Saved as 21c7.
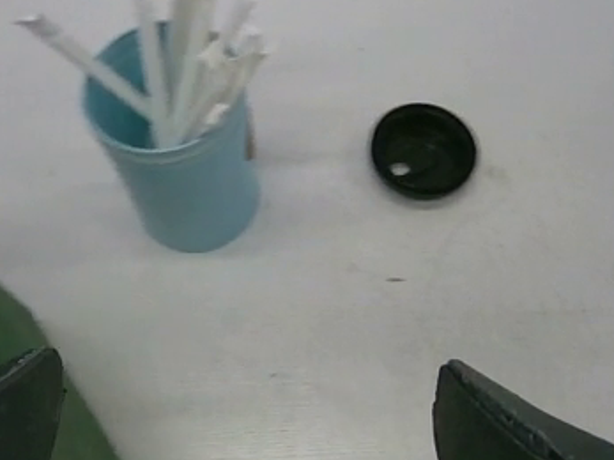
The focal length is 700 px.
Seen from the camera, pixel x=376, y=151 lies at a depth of 583 millimeters.
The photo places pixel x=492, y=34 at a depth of 659 millimeters.
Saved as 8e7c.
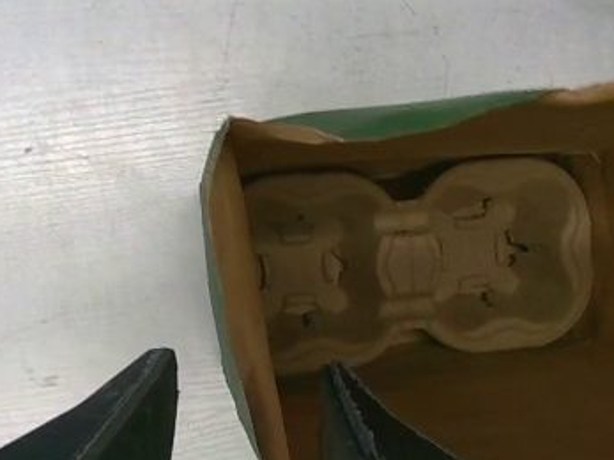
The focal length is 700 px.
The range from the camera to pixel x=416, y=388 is 345 millimeters.
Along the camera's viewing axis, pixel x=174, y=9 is 396 millimeters out.
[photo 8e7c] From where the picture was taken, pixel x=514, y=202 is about 378 millimeters away.
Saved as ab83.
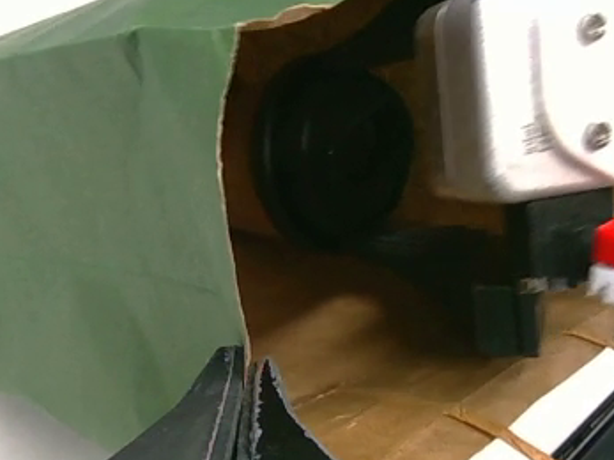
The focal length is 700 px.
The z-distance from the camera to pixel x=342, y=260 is 298 millimeters.
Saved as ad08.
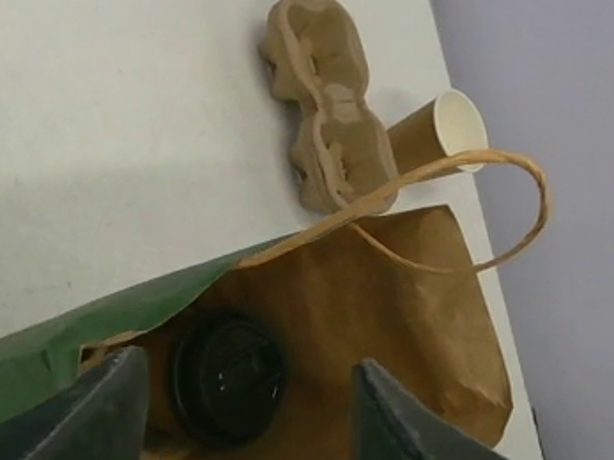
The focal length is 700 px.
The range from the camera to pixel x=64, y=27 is 543 millimeters.
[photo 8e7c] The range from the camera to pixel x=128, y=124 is 392 millimeters.
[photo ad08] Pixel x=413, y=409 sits 108 millimeters from the camera.
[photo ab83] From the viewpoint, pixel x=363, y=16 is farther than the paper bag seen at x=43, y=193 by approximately 90 millimeters.
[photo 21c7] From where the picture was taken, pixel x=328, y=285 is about 558 millimeters away.
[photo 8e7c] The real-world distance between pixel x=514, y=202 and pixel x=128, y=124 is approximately 215 millimeters.
